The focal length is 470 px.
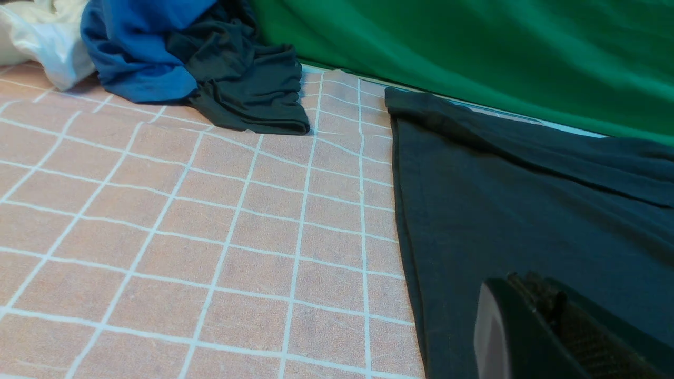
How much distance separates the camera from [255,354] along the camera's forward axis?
267 mm

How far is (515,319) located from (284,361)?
0.194 metres

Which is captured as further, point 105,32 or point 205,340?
point 105,32

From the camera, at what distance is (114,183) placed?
363mm

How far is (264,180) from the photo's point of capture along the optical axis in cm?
40.7

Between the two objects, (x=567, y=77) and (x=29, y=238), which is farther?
(x=567, y=77)

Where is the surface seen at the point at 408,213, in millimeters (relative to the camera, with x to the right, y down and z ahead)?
(59, 15, 399)

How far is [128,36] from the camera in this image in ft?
1.477

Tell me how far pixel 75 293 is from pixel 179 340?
0.069 meters

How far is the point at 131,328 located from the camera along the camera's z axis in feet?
0.867

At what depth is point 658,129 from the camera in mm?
702

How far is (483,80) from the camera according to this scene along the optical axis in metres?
0.678

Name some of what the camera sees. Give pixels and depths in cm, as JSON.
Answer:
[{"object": "white cloth", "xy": [42, 37], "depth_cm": 42.2}]

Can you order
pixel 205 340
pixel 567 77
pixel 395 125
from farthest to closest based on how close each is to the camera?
pixel 567 77, pixel 395 125, pixel 205 340

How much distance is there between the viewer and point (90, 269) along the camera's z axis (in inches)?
11.51

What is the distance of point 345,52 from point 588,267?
0.417 metres

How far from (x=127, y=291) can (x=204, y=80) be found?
0.286m

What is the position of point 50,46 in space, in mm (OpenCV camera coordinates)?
(-257, -135, 428)
